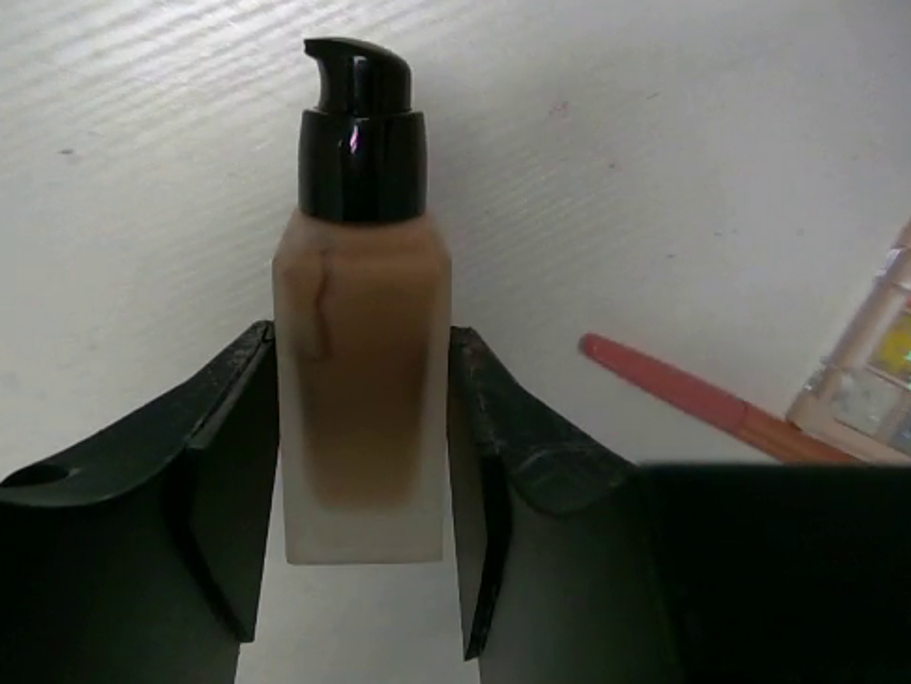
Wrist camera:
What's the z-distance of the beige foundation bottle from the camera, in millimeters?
122
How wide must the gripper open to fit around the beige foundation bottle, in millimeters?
30
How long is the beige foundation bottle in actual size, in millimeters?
96
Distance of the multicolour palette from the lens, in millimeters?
215
